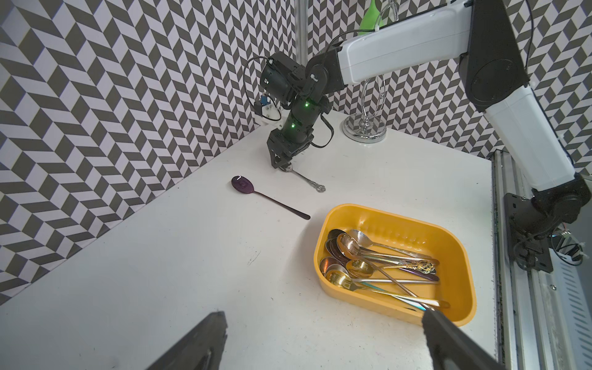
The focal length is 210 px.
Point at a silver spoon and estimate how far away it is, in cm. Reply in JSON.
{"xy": [319, 188], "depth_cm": 51.1}
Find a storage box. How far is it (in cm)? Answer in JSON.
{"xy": [410, 234], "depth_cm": 40.7}
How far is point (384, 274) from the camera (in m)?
0.370
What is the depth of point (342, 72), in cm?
35.9
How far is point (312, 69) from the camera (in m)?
0.374
